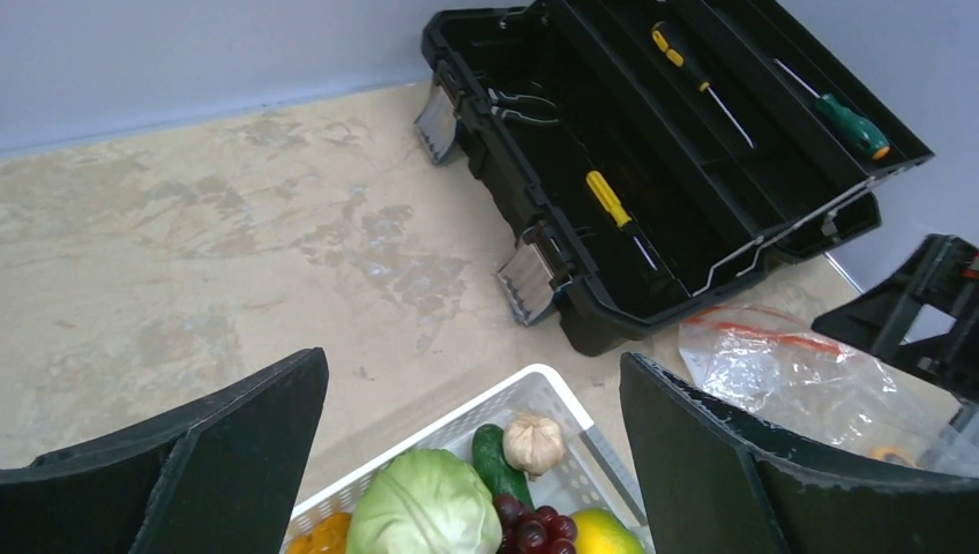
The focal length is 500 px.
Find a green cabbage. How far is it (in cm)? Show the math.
Location: (423, 514)
Edges: (359, 502), (491, 502)
Apparent span = 491 - 359 = 132 px
Physical span ≈ 8.3 cm
Distance from the camera = focal length · physical span / apparent span = 500 · 8.3 / 132 = 31.4 cm
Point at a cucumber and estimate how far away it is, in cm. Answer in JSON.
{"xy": [505, 479], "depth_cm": 38.5}
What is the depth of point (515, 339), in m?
0.500
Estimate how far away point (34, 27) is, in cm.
40.5
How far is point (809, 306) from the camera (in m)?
0.635
